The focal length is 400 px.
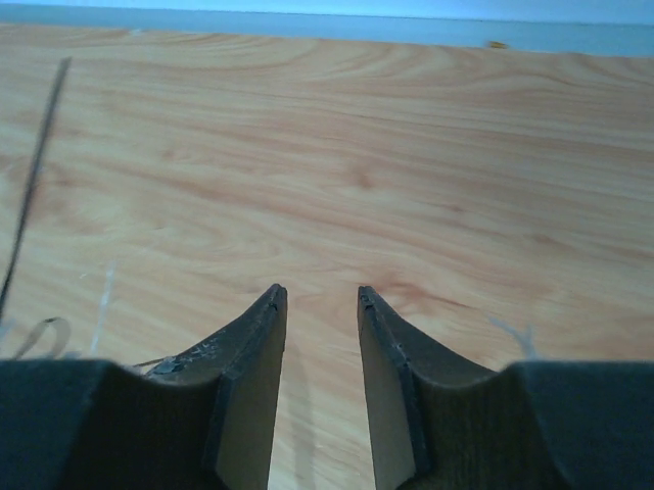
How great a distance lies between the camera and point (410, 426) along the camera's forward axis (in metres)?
0.063

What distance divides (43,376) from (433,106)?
0.231m

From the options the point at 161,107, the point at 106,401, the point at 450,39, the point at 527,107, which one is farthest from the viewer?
the point at 161,107

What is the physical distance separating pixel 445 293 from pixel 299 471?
127 mm

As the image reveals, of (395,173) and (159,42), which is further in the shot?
(159,42)

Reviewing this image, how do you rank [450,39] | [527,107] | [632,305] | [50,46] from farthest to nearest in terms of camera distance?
[50,46] > [450,39] > [527,107] > [632,305]

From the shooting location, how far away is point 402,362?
0.078 m

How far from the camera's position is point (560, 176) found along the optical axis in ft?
0.654

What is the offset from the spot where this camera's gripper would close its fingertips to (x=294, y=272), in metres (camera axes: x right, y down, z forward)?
(-0.011, -0.002, 0.091)

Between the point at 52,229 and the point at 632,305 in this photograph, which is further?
the point at 52,229

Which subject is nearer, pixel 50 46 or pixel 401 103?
pixel 401 103

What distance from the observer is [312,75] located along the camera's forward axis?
0.850 feet

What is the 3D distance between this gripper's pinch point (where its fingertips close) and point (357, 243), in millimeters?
87

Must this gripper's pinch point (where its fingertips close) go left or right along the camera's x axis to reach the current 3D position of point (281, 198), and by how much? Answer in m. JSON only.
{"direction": "left", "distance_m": 0.021}

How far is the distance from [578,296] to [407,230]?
3.50 inches

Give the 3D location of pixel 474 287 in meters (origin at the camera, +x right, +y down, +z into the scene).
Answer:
(0.078, 0.023, 0.205)

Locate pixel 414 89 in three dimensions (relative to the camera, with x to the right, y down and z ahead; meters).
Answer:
(0.053, -0.090, 0.233)

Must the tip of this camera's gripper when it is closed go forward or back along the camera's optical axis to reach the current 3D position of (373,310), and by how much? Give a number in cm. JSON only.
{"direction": "back", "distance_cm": 3.4}

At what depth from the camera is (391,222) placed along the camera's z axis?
22.5cm

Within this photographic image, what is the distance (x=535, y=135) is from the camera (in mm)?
206

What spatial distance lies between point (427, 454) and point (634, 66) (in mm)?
227

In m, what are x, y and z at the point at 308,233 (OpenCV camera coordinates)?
(-0.010, -0.006, 0.242)

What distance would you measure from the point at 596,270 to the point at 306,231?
15.2cm

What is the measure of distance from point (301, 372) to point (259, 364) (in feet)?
0.484

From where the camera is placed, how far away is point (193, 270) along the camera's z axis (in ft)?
0.872

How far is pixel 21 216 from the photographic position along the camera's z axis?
335mm

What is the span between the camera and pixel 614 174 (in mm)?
191
